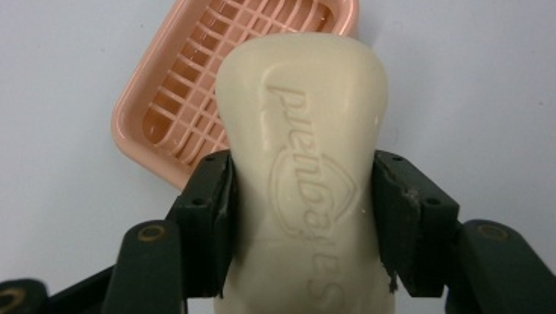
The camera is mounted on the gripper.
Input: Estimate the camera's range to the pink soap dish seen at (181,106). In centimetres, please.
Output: 17.4cm or so.
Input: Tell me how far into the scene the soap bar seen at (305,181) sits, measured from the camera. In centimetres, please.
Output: I'd say 7.9cm.
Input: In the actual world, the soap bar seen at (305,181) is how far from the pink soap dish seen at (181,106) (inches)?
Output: That's roughly 4.6in.
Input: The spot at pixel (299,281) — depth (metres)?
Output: It's 0.076m away.
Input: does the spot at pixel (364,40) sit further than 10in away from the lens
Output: No.
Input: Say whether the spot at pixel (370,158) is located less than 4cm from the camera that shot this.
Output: No.
